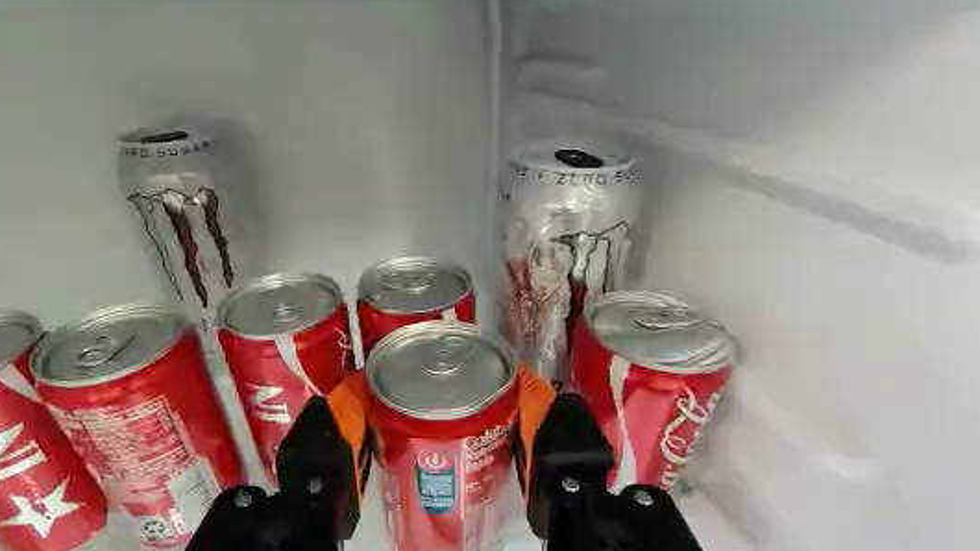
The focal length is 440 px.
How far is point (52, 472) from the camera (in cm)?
18.0
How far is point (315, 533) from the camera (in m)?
0.113
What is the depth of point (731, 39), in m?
0.162
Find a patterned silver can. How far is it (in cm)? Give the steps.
Position in the image: (572, 195)
Endpoints: (503, 258), (623, 264)
Size in pixels = sqrt((623 - 503)^2 + (264 - 258)^2) = 120 px
Actual size ≈ 5.5 cm
Distance = focal length * actual size / size in pixels = 440 * 5.5 / 120 = 20.2 cm
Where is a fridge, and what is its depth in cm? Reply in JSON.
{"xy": [768, 15], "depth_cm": 14.8}
